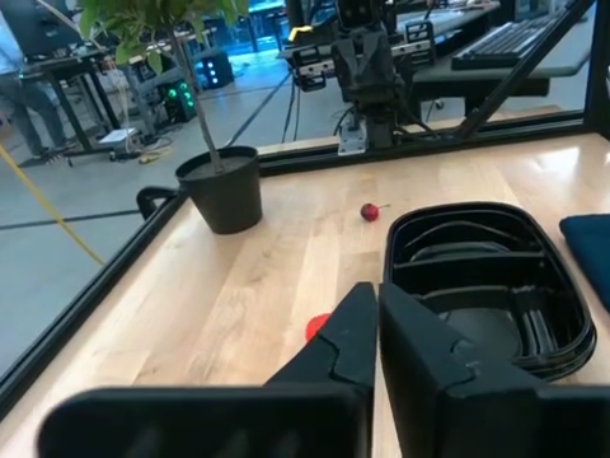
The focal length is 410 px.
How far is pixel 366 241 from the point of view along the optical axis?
523 mm

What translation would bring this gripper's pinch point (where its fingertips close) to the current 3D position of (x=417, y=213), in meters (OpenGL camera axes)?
(0.107, 0.038, -0.347)

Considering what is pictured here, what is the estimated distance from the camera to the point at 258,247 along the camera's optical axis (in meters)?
0.566

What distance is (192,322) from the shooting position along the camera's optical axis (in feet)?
1.505

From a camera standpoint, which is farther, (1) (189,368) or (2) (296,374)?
(1) (189,368)

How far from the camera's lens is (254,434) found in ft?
0.119

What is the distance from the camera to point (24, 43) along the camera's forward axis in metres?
4.089

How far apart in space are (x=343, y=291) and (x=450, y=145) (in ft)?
1.314

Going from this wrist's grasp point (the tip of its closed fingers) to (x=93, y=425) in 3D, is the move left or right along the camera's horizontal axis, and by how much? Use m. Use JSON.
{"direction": "left", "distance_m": 0.038}

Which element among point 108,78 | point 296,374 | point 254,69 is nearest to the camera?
point 296,374

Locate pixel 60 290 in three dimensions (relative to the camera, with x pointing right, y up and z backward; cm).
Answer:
(-131.6, -33.4, -232.9)

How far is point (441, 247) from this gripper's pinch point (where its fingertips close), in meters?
0.371

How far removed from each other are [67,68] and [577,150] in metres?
4.804

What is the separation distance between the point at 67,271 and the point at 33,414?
7.838 feet

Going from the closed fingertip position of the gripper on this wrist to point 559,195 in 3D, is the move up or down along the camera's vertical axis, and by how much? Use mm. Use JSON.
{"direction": "up", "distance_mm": 65}

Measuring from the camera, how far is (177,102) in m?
5.231

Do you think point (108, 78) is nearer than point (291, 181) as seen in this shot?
No

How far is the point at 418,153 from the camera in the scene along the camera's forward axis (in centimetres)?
72.0

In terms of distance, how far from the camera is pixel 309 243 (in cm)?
54.8

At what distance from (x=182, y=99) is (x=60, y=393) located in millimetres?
5272

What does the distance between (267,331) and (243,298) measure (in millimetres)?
70

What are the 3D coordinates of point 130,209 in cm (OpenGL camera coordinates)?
(-127.3, 14.4, -313.2)

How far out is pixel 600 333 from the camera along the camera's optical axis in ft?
1.052

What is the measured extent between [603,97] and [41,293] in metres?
2.632

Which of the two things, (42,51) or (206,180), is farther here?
(42,51)

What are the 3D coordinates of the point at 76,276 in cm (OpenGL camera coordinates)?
(-127.6, -26.9, -241.7)

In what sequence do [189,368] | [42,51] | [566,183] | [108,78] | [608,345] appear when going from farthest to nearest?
[108,78], [42,51], [566,183], [189,368], [608,345]
